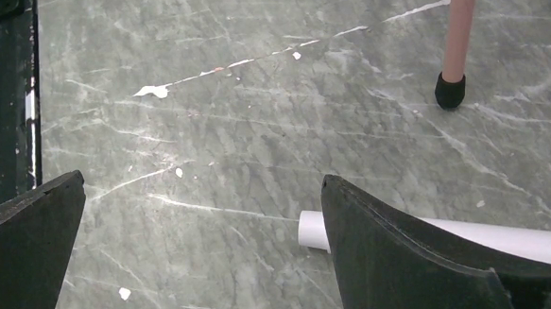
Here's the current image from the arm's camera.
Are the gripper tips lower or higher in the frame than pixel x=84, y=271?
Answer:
The gripper tips are higher in the frame.
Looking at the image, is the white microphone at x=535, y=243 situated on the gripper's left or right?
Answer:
That's right.
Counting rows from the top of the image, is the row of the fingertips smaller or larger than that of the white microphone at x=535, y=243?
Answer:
The row number is smaller for the fingertips.
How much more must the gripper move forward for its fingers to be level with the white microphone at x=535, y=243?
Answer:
2.4 cm or so.
